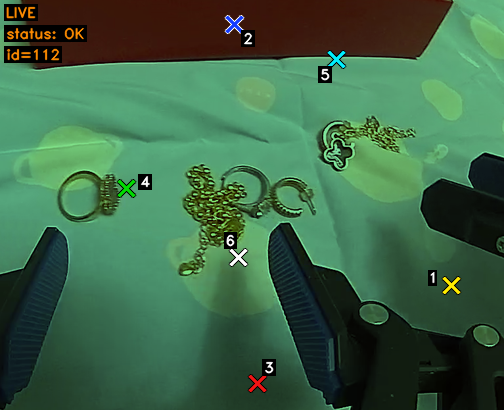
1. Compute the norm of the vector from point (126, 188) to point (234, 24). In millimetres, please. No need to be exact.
The distance is about 92mm.
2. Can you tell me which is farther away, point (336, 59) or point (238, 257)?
Point (336, 59), it's more distant.
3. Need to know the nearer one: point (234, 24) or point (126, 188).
point (126, 188)
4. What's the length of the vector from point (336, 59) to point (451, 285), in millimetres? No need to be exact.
139mm or so.
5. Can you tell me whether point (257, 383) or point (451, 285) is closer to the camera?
Point (257, 383), I think.
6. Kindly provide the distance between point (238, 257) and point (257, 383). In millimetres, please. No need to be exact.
approx 48mm
